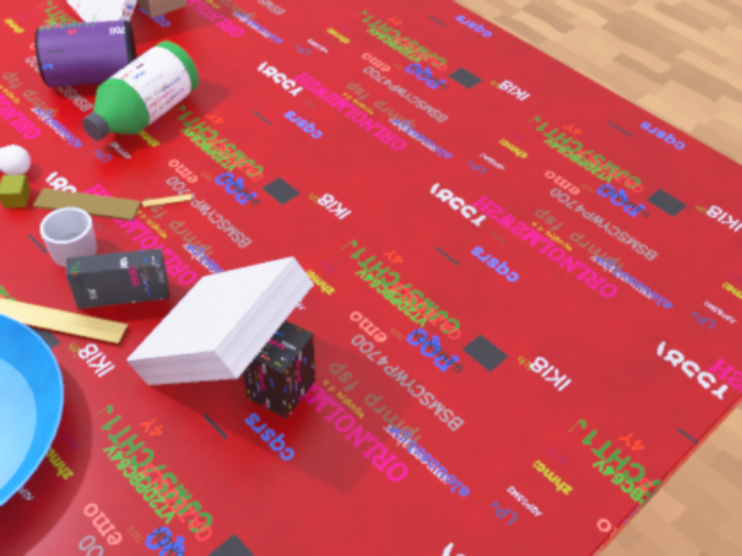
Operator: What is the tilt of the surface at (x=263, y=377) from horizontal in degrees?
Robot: 90
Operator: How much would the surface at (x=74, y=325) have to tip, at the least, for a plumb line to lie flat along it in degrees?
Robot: 89
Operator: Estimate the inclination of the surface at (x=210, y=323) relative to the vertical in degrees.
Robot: 50
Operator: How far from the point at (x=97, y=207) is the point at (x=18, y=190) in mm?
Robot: 85
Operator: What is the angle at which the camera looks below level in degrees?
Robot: 49
